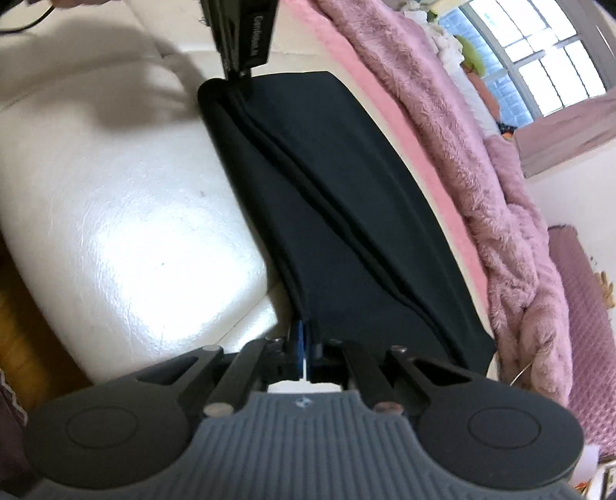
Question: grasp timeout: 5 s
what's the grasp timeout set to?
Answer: 5 s

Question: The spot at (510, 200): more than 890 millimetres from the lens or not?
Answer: yes

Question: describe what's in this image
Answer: A black gripper is over folded dark fabric on a shiny cream padded surface, with another black gripper at the top, a fluffy pink blanket to the right and a window behind.

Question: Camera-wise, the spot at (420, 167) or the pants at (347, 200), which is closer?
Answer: the pants at (347, 200)

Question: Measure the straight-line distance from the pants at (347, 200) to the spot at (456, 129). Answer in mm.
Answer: 395 millimetres

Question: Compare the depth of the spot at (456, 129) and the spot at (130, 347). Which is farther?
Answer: the spot at (456, 129)

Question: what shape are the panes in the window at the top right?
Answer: They look roughly rectangular, seen at a tilt.

